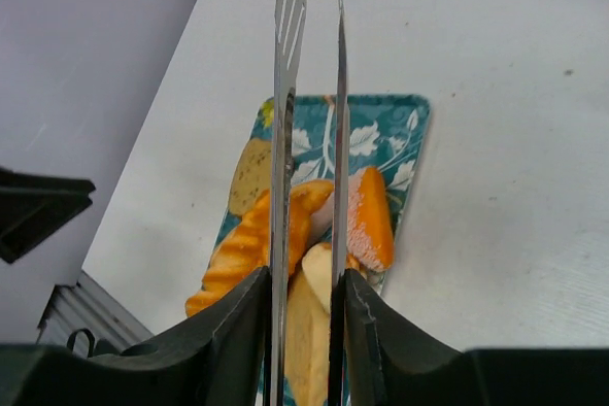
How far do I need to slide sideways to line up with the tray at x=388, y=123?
0.082 meters to the right
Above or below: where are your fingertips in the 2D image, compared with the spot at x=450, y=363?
above
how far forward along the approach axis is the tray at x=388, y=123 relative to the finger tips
0.324 meters
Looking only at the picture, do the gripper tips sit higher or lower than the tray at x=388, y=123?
lower
